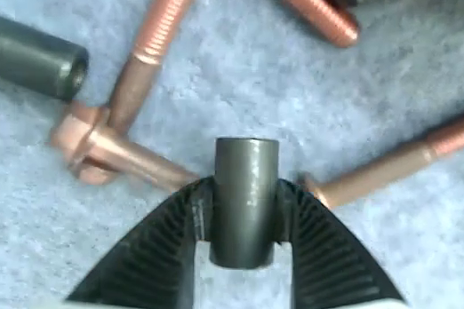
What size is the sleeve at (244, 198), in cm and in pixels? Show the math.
Actual size ≈ 3.7 cm
Edge pixels: (240, 269), (248, 138)
Size in pixels = √((248 − 240)² + (269 − 138)²) = 131 px
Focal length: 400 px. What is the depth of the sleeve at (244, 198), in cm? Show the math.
Distance = focal length × actual size / size in pixels = 400 × 3.7 / 131 = 11.3 cm
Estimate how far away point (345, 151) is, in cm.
13.5
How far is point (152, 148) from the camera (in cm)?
13.6
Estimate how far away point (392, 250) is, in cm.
15.4
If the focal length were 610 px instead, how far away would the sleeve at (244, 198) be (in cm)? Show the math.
Distance = focal length × actual size / size in pixels = 610 × 3.7 / 131 = 17.2 cm
